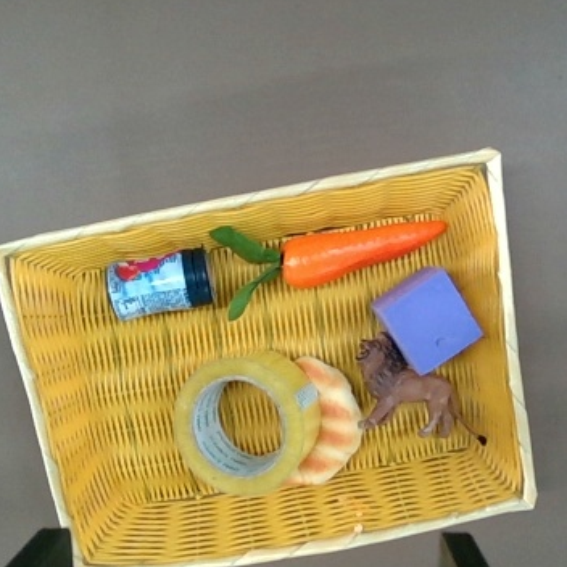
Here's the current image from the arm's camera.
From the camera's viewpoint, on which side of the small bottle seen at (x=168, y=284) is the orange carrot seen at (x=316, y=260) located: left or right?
right

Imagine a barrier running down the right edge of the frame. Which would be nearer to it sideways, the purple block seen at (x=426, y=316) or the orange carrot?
the purple block

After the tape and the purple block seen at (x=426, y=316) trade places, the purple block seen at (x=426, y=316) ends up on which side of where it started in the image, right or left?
left

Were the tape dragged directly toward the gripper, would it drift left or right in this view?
right

